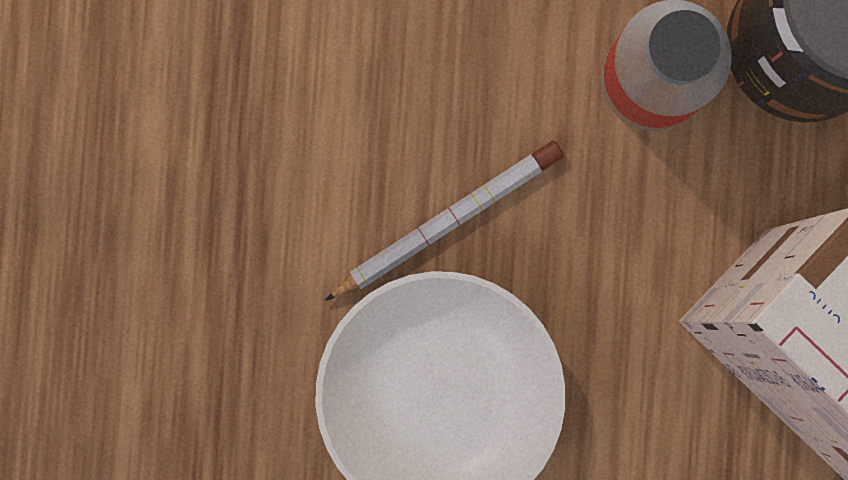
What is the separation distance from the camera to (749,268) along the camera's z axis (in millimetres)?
833

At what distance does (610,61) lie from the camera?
2.819 feet

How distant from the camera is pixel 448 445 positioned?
894mm

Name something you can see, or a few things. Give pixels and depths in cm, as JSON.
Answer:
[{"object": "bottle", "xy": [666, 65], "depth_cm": 79.5}]

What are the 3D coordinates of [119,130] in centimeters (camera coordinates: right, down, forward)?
(-14.5, -5.2, 90.5)

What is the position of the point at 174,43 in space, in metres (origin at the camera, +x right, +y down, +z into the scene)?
(-0.119, -0.093, 0.906)

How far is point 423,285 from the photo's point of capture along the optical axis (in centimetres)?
88.0

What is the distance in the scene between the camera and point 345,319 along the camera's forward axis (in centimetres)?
87.5

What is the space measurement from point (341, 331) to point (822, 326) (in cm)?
25.7

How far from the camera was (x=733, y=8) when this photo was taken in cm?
89.8

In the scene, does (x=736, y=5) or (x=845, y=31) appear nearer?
(x=845, y=31)

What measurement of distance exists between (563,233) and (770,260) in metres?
0.134

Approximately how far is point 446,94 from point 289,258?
0.108 meters

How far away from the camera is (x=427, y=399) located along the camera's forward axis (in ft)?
2.937

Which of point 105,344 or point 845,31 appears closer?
point 845,31

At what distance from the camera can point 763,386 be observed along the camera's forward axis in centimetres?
84.2

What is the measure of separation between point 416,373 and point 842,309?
25.6cm
